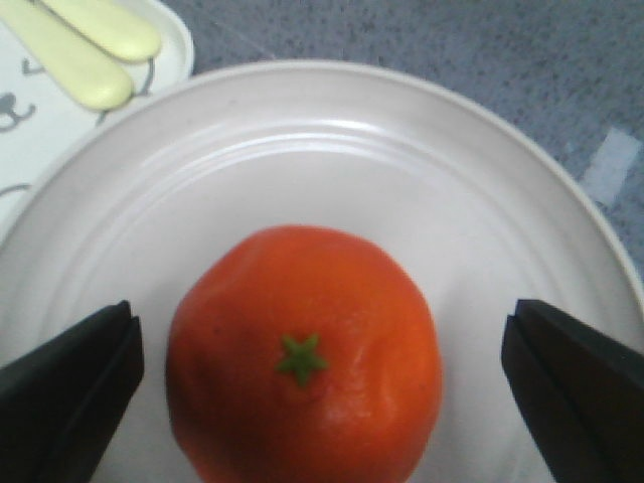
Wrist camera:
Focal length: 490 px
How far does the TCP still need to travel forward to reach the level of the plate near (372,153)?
8.1 cm

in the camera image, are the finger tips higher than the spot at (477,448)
yes

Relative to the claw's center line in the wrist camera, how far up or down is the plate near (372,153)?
up by 3.1 cm

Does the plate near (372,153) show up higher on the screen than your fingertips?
yes

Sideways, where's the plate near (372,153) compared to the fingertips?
right by 2.0 cm

